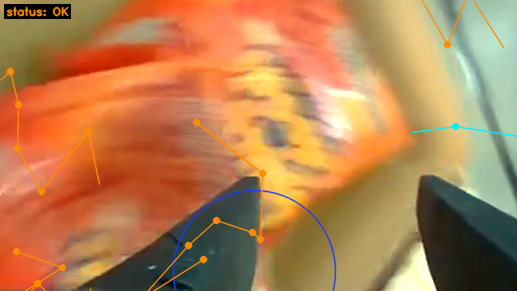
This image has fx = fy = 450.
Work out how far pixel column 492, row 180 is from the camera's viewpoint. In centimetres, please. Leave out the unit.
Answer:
199.5
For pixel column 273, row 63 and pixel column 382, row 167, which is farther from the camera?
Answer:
pixel column 382, row 167
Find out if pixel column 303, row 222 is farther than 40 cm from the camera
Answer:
No
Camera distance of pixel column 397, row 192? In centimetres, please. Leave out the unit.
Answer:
25.0
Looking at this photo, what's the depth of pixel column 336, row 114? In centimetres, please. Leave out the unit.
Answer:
22.2
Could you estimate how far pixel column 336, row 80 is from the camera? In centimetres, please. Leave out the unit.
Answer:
22.0
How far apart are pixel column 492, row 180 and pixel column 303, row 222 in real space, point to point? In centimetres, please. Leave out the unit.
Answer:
205.4
